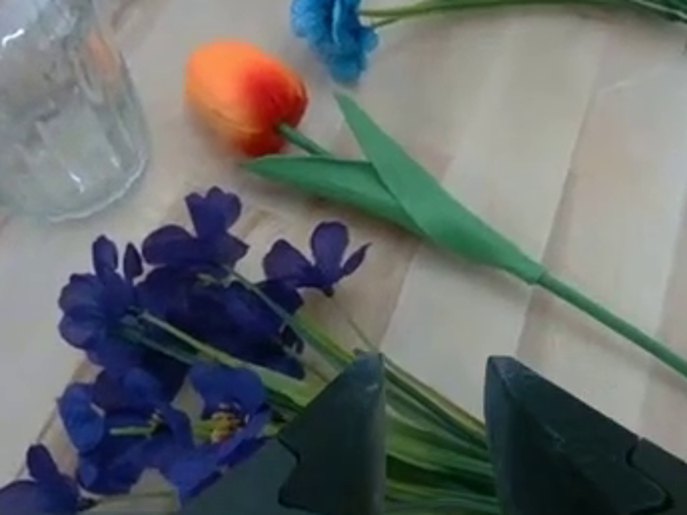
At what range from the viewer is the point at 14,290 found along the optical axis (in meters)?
0.217

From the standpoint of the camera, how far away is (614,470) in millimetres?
65

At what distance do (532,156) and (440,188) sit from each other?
48 millimetres

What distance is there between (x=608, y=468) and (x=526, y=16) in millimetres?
249

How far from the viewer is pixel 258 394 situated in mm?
152

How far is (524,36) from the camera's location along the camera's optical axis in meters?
0.270

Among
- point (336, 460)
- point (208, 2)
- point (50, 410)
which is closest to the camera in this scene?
point (336, 460)

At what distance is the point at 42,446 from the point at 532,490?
0.493 ft

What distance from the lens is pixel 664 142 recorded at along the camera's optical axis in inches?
9.91

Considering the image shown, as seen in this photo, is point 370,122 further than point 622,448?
Yes

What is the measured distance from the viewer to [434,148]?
24.6 cm

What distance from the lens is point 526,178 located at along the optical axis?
0.243 meters

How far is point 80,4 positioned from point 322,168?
0.289ft

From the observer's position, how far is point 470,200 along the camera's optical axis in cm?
23.8

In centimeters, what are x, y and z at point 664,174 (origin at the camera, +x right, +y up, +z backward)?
(12.5, 3.2, -24.6)

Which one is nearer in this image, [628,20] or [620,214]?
[620,214]

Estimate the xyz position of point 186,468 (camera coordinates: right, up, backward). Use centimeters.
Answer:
(-3.5, -4.8, -14.8)

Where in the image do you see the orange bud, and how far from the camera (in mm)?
(244,90), 221 mm
